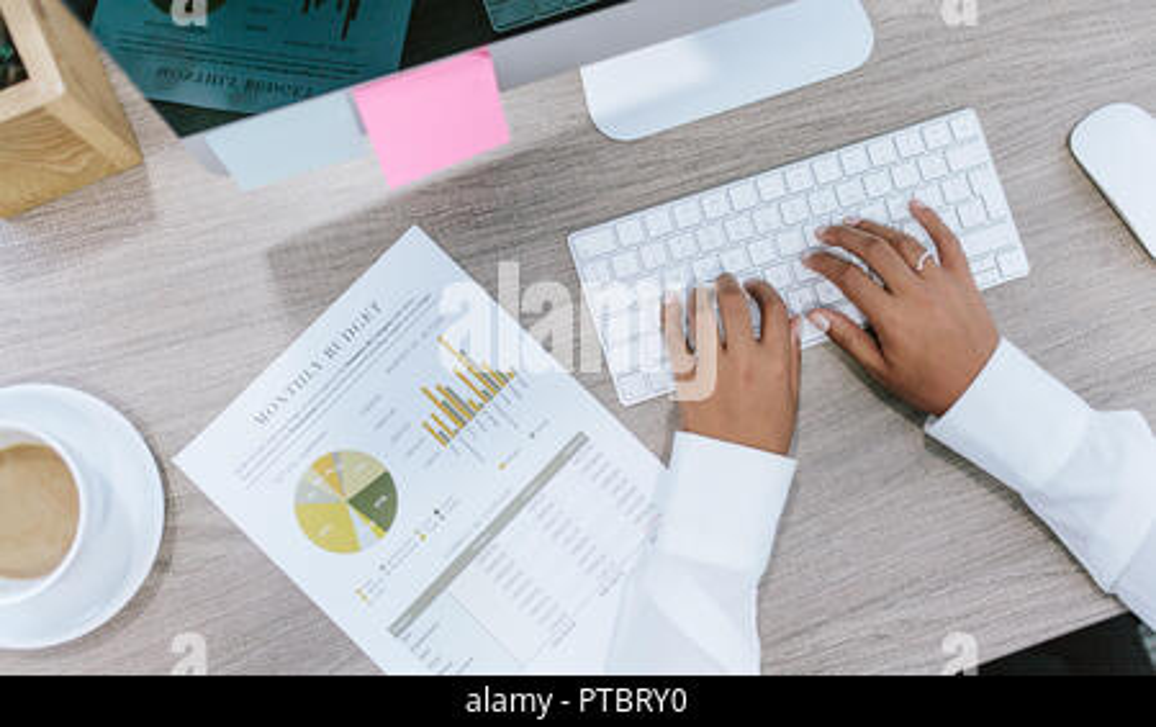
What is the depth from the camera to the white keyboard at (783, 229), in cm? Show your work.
Opposite edges: (592, 321), (1003, 185)
True size across the view ≈ 34.9 cm
Apparent size = √((1003 − 592)² + (321 − 185)²) = 433 px
Focal length ≈ 850 px
Distance from the camera = focal length × true size ÷ apparent size = 850 × 34.9 ÷ 433 = 68.5 cm
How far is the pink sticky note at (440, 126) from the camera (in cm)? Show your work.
Opposite edges: (367, 138), (500, 96)
True size across the view ≈ 8.7 cm
Apparent size = √((500 − 367)² + (138 − 96)²) = 139 px
Distance from the camera = focal length × true size ÷ apparent size = 850 × 8.7 ÷ 139 = 53.2 cm
